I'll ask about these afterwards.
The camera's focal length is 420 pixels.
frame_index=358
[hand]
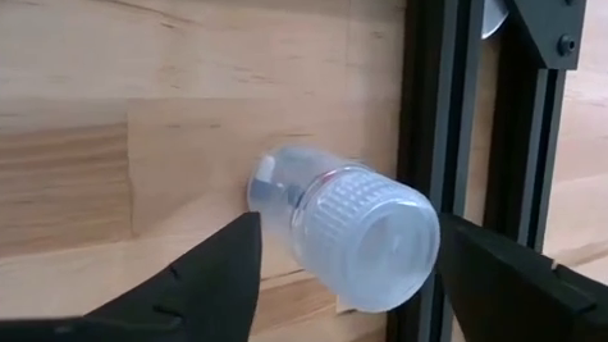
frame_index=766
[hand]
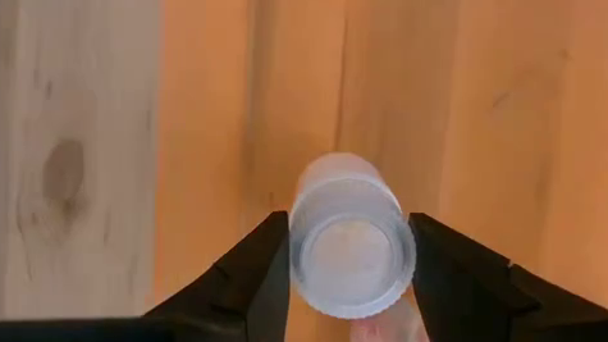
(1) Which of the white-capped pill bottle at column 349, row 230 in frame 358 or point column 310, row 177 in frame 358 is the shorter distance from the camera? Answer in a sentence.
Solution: Of the white-capped pill bottle at column 349, row 230 in frame 358 and point column 310, row 177 in frame 358, the shallower in depth is the white-capped pill bottle at column 349, row 230 in frame 358.
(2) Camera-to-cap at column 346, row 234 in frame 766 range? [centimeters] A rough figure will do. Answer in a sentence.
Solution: The distance between the lens and the cap at column 346, row 234 in frame 766 is 10 centimetres.
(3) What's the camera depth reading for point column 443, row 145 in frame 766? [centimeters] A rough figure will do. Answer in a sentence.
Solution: Point column 443, row 145 in frame 766 has a depth from the camera of 16 centimetres.
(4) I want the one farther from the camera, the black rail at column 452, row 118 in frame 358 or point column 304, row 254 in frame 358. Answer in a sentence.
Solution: When the black rail at column 452, row 118 in frame 358 and point column 304, row 254 in frame 358 are compared by camera distance, the farther is the black rail at column 452, row 118 in frame 358.
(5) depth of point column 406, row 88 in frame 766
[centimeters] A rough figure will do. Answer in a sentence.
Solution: From where the picture was taken, point column 406, row 88 in frame 766 is about 16 centimetres away.
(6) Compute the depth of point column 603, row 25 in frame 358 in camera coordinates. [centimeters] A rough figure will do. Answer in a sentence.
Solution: From where the picture was taken, point column 603, row 25 in frame 358 is about 21 centimetres away.
